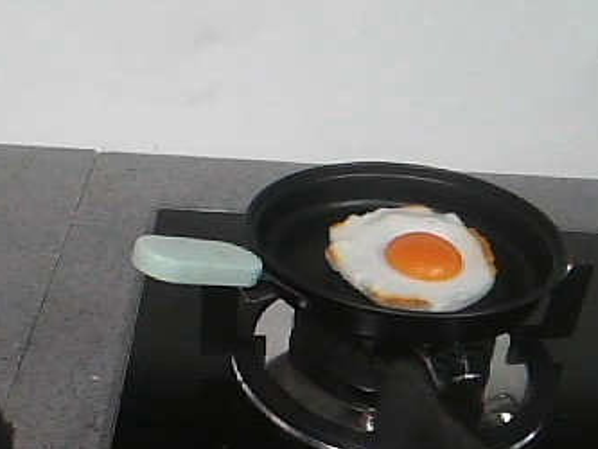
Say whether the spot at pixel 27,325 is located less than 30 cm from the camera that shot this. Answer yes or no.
no

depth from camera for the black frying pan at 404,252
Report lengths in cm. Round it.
about 47 cm

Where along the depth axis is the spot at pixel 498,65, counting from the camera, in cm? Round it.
about 71 cm

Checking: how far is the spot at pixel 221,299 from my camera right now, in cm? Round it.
about 46 cm

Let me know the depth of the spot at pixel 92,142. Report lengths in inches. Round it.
about 29 in

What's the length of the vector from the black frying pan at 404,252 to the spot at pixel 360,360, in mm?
about 62 mm

